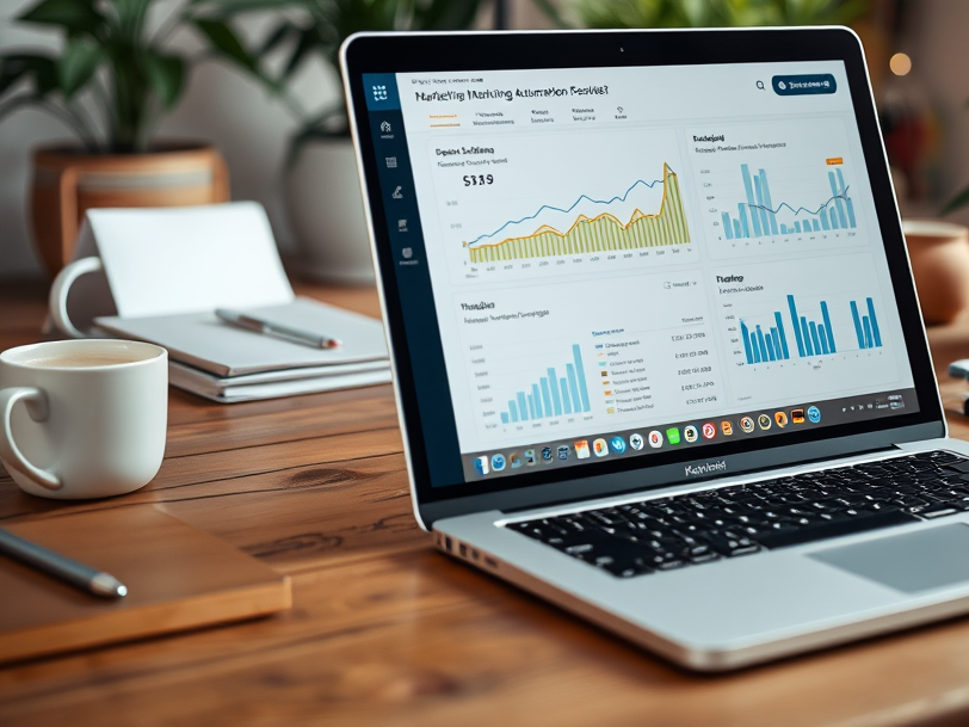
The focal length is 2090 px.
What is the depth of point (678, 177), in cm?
113.7
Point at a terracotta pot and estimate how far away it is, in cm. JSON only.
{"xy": [115, 188], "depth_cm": 173.6}
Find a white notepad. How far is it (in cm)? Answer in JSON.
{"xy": [255, 346], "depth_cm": 135.4}
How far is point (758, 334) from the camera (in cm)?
113.2
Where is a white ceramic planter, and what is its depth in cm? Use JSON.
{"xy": [328, 213], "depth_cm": 178.4}
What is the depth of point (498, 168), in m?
1.092
